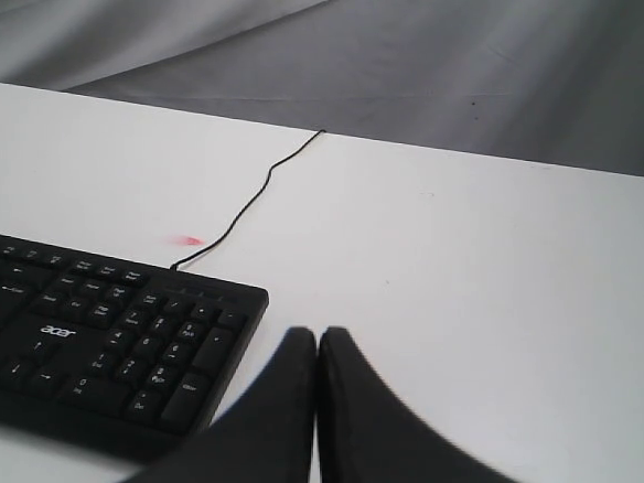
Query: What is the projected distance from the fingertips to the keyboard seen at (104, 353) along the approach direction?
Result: Approximately 17.1 cm.
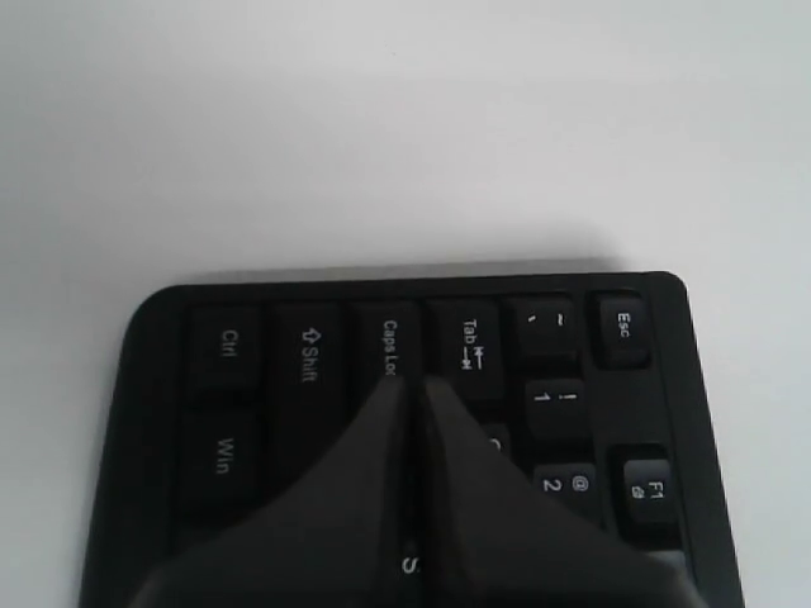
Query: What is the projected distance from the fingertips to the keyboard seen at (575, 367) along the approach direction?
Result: Approximately 3.1 cm.
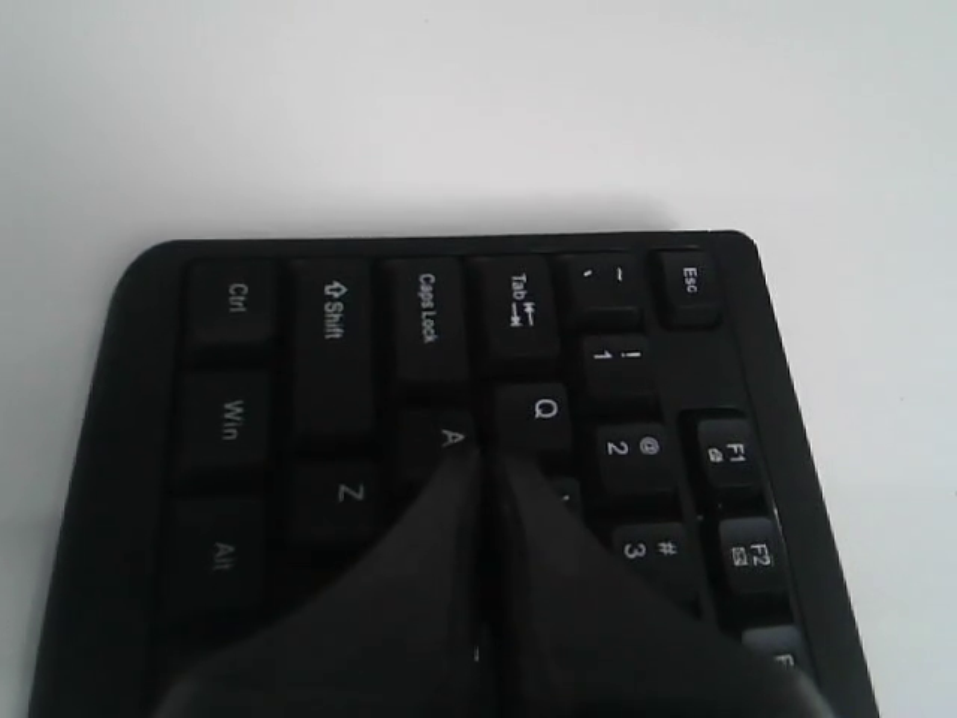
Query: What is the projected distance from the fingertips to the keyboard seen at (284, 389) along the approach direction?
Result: Approximately 2.7 cm.
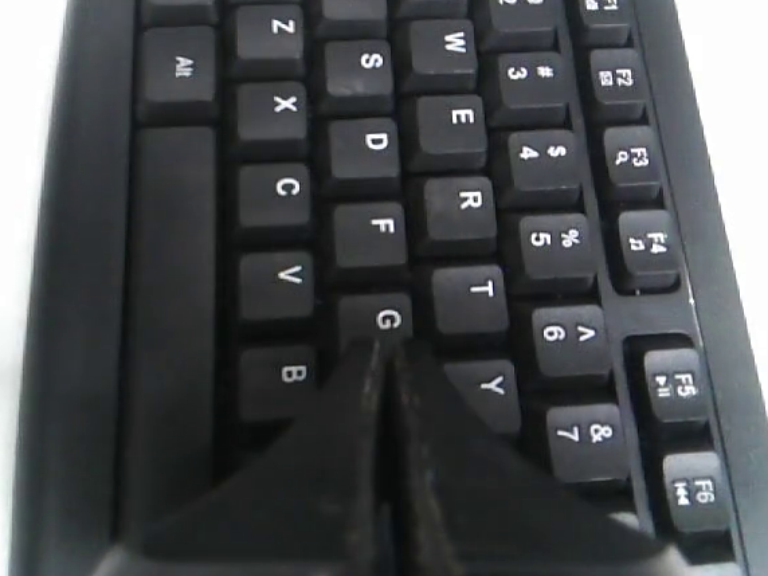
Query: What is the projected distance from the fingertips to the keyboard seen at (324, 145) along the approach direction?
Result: Approximately 3.7 cm.
